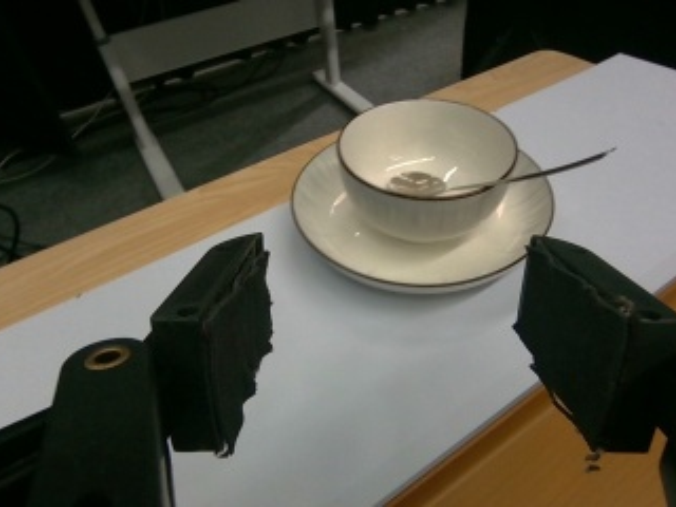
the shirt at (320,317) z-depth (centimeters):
no shirt visible
depth of the metal spoon at (419,184) (centimeters):
33
the spot at (539,438) camera range (centimeters):
22
the spot at (355,301) z distance from camera (centimeters):
30
